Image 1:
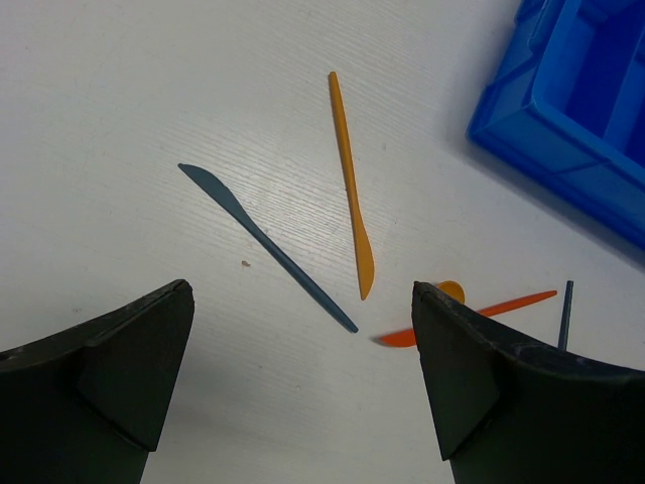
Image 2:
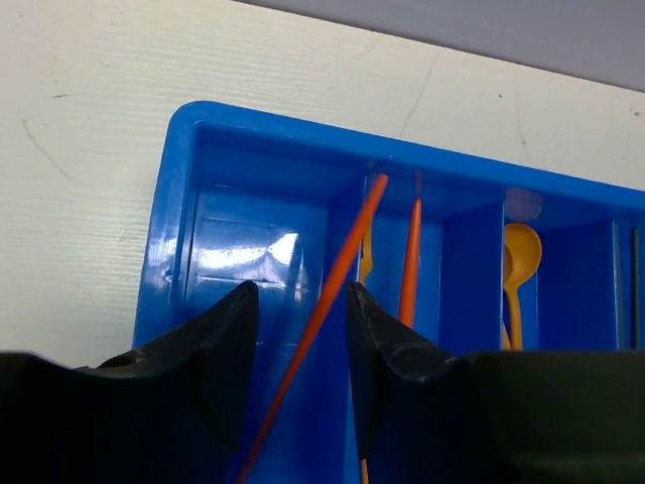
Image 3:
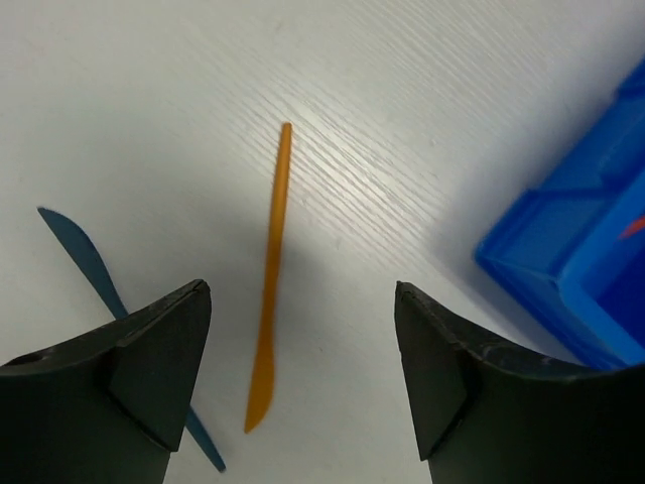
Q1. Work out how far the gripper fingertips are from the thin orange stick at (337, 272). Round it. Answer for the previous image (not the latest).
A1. About 5 cm.

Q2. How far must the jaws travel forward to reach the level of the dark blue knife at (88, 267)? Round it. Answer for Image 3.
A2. About 5 cm, forward only.

